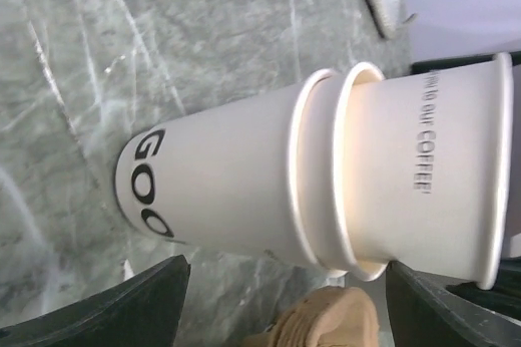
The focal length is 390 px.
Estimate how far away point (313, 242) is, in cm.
14.3
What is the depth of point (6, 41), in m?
0.164
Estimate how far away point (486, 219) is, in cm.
11.5
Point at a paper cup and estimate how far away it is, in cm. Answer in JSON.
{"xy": [427, 158], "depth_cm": 12.0}
